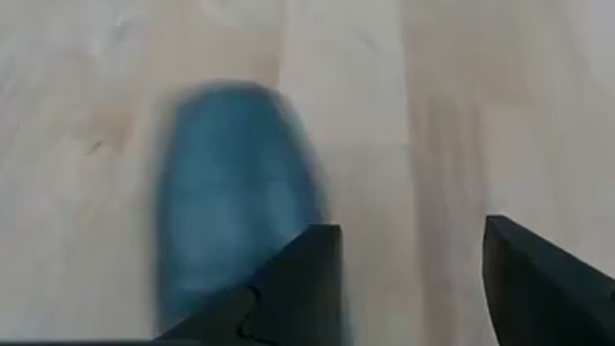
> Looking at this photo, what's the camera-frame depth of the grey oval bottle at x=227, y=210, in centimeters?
Its depth is about 15.0 centimeters.
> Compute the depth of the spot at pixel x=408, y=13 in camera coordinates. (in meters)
The camera is 0.211 meters from the spot at pixel x=408, y=13.
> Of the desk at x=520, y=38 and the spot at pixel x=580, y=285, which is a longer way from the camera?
The desk at x=520, y=38, I'd say.
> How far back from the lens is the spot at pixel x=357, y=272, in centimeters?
Estimated at 15.6 centimeters.
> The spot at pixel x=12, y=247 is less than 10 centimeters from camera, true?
No.
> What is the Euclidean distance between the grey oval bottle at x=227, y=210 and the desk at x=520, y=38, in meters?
Straight line: 0.139 meters.
